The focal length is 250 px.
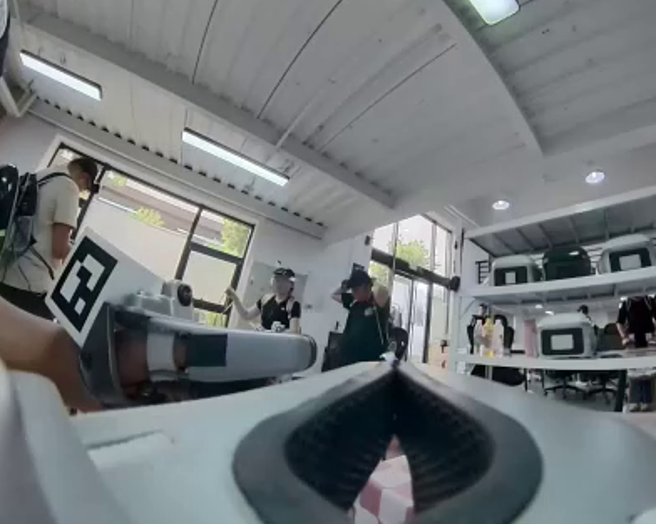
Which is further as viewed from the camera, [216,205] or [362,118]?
[216,205]

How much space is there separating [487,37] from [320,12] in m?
1.16

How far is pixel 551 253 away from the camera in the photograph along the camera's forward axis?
46.64 inches

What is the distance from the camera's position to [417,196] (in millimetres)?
3008

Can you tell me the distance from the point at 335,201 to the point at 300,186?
609 millimetres

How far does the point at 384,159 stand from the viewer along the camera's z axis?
2.68 metres

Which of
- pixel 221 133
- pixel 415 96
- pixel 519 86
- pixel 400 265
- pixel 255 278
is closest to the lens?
pixel 519 86

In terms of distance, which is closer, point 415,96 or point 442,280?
point 415,96

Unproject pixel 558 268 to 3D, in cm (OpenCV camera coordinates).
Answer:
(136.8, 7.0, 112.1)

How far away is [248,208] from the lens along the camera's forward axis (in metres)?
4.44

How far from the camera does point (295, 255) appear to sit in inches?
190.24

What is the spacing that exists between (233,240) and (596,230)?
197.73 inches

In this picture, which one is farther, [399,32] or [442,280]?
[442,280]

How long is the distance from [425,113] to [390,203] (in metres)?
1.55

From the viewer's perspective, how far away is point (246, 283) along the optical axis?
3874 mm

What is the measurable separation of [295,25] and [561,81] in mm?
2051

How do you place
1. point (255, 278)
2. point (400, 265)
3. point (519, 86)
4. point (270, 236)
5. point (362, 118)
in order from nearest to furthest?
point (519, 86), point (362, 118), point (255, 278), point (270, 236), point (400, 265)

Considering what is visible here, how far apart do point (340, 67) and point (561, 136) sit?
6.710 feet

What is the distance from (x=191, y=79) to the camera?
212.9 cm

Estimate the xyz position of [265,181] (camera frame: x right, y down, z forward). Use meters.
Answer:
(-0.990, -1.206, 3.829)

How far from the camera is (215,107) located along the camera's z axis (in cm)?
229.4

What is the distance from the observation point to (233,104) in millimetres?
2379

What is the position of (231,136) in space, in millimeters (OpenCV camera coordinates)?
(-1242, -1499, 2931)
